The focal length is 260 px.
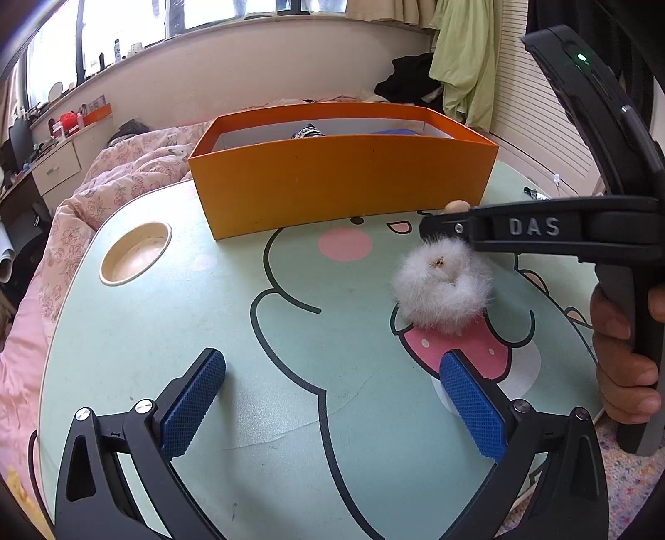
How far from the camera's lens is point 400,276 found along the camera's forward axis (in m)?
0.121

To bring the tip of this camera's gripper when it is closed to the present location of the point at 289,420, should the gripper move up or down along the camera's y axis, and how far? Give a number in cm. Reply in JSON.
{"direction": "down", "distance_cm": 2.5}

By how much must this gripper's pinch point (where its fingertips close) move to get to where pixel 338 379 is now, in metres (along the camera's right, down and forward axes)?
(0.004, 0.010, -0.022)

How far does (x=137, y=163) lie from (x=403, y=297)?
70.6 cm

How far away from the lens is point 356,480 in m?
0.077

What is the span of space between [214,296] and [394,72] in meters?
1.408

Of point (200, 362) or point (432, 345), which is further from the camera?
point (432, 345)

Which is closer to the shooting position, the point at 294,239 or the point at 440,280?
the point at 440,280

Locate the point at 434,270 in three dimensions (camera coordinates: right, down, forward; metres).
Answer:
(0.050, -0.004, 0.117)

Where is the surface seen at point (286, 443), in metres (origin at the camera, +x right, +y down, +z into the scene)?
(-0.018, 0.067, 0.087)

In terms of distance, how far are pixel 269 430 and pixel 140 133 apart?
1.523 m

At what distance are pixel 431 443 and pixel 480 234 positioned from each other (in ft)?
0.294

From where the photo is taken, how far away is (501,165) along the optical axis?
12.33 inches

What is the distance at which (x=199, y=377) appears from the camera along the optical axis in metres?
0.083

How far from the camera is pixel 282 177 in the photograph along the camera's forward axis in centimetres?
14.9

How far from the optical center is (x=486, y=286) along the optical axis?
0.364 feet

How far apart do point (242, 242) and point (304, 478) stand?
5.91 inches

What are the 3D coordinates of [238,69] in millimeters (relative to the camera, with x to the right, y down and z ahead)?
(-464, -1053, 903)

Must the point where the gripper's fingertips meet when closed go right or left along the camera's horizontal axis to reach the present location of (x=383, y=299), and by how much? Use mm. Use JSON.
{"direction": "right", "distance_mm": 29}

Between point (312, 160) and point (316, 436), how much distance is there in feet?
0.484

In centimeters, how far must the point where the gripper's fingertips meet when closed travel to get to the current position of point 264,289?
5.0

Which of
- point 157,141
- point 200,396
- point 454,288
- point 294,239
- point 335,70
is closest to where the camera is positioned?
point 200,396

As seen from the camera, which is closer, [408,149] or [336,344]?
[336,344]

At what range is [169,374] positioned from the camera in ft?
0.338

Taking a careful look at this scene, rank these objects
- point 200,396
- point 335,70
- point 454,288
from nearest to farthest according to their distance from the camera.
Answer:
1. point 200,396
2. point 454,288
3. point 335,70

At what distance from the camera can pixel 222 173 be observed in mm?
136

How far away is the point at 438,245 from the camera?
0.125m
